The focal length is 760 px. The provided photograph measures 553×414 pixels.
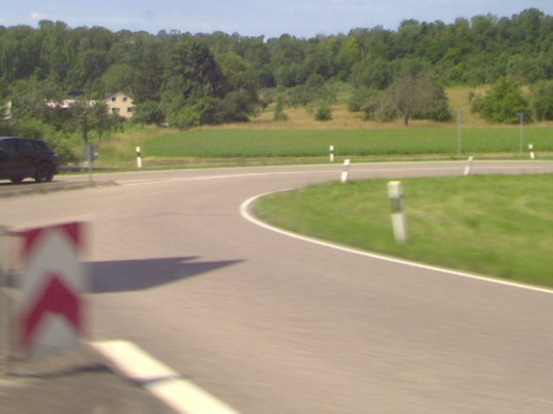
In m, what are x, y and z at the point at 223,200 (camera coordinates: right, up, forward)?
(-1.56, 0.21, 21.89)

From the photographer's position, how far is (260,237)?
1351 centimetres

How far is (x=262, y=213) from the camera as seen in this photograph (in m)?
17.8

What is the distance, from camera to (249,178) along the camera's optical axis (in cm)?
3190

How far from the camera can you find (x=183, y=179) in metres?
29.6

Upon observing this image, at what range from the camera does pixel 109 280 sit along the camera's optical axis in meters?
8.72

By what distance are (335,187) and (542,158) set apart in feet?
89.5

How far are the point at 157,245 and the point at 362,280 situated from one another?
3.93 m

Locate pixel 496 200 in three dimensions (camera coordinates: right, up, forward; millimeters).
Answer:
(6663, 260, 24023)

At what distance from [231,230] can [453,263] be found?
5.10m

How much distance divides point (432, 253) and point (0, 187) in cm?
1506

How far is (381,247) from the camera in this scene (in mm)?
11880

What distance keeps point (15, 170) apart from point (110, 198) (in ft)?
20.1

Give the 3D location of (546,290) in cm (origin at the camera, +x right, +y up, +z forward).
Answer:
(299, -87, 893)

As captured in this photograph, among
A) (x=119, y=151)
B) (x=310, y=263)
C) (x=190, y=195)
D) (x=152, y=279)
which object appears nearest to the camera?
(x=152, y=279)

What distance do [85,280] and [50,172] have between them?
751 inches

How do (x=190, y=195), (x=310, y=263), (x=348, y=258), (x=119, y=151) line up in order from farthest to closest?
(x=119, y=151)
(x=190, y=195)
(x=348, y=258)
(x=310, y=263)

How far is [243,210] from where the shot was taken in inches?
735

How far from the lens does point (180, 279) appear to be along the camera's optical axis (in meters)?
8.96

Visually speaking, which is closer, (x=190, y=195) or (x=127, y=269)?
(x=127, y=269)

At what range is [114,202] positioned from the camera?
1986 centimetres

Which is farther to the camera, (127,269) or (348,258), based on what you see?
(348,258)

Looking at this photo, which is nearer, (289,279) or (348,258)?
(289,279)
